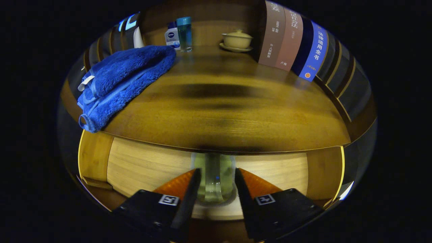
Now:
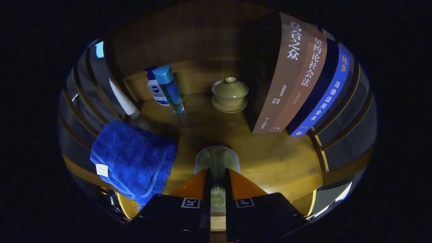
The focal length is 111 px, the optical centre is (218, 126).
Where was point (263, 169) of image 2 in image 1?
[276, 89]
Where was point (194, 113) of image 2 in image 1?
[201, 53]
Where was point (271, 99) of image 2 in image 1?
[270, 28]
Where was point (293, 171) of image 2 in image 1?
[312, 105]
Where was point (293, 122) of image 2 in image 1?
[297, 61]
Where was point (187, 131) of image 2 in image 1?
[191, 60]
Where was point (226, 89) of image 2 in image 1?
[233, 33]
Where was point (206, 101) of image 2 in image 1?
[214, 49]
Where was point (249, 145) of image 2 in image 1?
[256, 71]
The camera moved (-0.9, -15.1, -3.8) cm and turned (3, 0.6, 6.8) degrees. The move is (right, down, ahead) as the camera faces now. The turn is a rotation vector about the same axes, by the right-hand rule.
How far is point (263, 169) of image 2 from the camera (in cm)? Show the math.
Same point in image 1: (276, 89)
Lens distortion: too large to triangulate
Estimated depth: about 17.6 cm
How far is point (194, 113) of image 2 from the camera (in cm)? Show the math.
Same point in image 1: (201, 53)
Lens distortion: too large to triangulate
Estimated depth: about 26.1 cm
